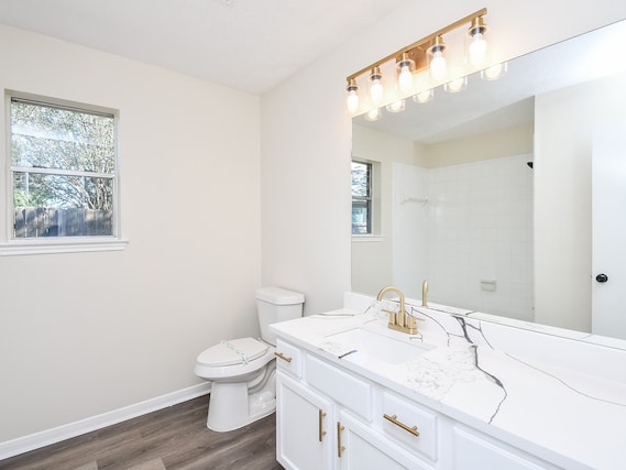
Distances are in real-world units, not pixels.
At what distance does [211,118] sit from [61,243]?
1396 millimetres

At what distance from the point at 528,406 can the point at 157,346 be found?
2.26 metres

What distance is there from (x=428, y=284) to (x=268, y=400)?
4.79ft

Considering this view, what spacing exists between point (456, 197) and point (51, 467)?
8.57 feet

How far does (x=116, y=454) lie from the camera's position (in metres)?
1.80

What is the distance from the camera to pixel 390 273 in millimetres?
1827

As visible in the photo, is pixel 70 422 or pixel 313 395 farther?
pixel 70 422

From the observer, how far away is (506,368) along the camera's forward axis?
1.15 meters

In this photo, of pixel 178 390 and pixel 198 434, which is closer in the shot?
pixel 198 434

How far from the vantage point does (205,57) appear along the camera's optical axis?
213 cm

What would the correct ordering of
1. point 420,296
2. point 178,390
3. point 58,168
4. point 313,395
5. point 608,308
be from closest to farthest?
point 608,308 < point 313,395 < point 420,296 < point 58,168 < point 178,390

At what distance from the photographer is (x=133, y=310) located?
2.19m

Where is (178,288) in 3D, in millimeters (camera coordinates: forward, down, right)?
(2380, 413, -1035)

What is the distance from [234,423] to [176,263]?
1191mm

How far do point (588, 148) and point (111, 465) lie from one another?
8.86 feet

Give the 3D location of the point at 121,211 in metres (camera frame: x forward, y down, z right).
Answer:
(2.12, -0.16, -1.32)

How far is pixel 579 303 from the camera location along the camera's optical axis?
1.22 metres

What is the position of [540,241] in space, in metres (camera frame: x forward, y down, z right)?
(1.31, 0.03, 0.90)

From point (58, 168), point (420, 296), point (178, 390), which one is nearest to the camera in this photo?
point (420, 296)

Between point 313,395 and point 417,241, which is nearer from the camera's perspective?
point 313,395

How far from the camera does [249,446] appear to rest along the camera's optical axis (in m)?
1.90

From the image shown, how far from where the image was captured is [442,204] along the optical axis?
162 centimetres

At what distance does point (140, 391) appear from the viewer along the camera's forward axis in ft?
7.27
